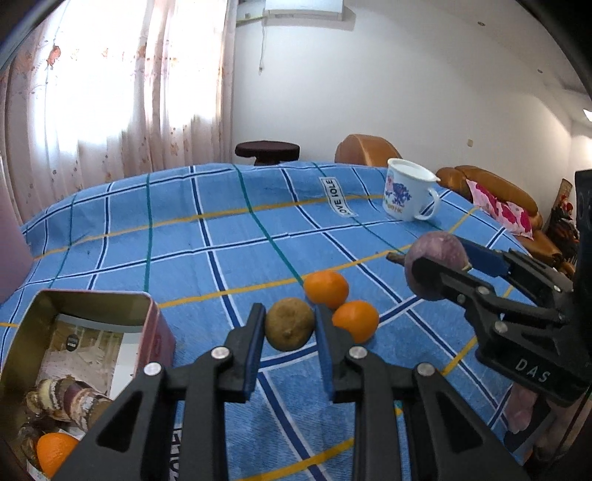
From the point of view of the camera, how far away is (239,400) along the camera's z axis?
0.065 meters

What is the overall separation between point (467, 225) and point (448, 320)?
255mm

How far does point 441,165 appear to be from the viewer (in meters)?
2.123

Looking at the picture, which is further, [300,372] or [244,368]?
[300,372]

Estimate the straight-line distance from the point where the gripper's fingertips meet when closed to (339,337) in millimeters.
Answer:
46

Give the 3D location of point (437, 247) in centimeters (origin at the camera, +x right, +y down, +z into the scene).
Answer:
(9.2, -0.3, 12.0)

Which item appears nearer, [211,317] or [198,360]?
[198,360]

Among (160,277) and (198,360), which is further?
(160,277)

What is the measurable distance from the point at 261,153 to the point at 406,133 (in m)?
1.627

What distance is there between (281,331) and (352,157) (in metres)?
1.573

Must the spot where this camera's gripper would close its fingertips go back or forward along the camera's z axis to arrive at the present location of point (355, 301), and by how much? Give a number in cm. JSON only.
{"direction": "forward", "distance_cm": 4.2}

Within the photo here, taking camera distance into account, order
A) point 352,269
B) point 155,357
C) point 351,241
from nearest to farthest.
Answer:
point 155,357 < point 352,269 < point 351,241

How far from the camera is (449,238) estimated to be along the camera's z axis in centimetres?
12.0

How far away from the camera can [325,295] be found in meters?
0.191

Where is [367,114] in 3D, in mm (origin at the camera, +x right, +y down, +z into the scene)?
(837, -1484, 1979)

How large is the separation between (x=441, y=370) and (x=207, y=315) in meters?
0.211

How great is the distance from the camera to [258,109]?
2089mm

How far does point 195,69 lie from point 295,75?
1069 millimetres

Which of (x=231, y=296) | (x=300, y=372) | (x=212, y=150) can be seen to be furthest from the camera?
(x=212, y=150)

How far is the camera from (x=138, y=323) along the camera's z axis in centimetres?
15.4

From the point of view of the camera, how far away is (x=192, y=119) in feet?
5.043

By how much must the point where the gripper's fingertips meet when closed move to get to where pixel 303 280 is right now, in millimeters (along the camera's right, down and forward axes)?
(15, -7, 101)

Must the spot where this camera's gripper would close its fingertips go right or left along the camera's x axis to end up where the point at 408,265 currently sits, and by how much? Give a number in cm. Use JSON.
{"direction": "right", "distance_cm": 7.8}

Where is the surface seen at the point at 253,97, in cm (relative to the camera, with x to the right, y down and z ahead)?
(-39.3, -169.2, 200.8)

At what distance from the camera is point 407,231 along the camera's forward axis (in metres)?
0.346

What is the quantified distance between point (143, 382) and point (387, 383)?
0.082 metres

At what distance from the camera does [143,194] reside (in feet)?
0.967
